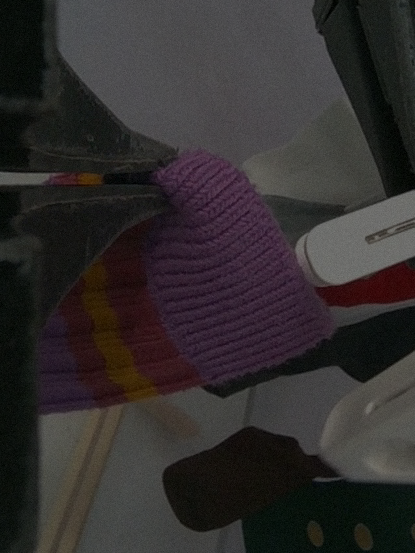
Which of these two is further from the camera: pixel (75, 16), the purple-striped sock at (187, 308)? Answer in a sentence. Pixel (75, 16), it's more distant.
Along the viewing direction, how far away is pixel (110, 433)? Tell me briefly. Maybe 23.3 inches.
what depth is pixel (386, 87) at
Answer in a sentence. It's roughly 5.2 inches from the lens.
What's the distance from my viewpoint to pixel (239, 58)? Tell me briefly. 23.5 inches or so.
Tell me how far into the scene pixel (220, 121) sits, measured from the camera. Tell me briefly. Around 25.9 inches.
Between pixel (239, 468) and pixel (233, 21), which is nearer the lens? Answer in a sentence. Pixel (239, 468) is nearer the lens.
